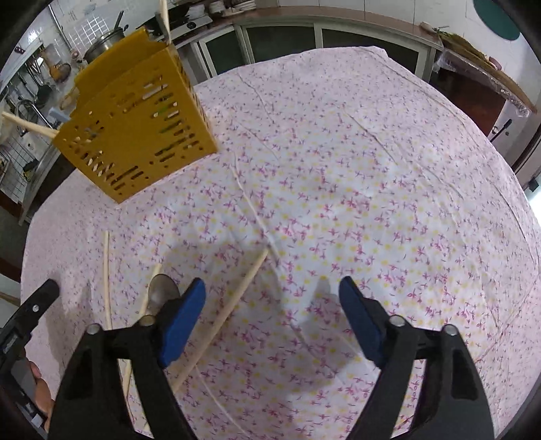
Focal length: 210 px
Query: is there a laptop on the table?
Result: No, there's no laptop on the table.
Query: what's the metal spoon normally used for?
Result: Eating, stirring or serving food
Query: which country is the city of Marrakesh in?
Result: Marrakesh is in Morocco.
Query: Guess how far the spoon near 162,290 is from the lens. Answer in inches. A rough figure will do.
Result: 6
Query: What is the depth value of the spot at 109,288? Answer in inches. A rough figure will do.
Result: 6
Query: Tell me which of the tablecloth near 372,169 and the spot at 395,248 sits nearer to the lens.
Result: spot at 395,248
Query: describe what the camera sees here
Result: A black gripper is over a table with a small-flowered cloth, with a metal spoon, some thin wooden sticks and a yellow perforated container on it, and kitchen counters behind.
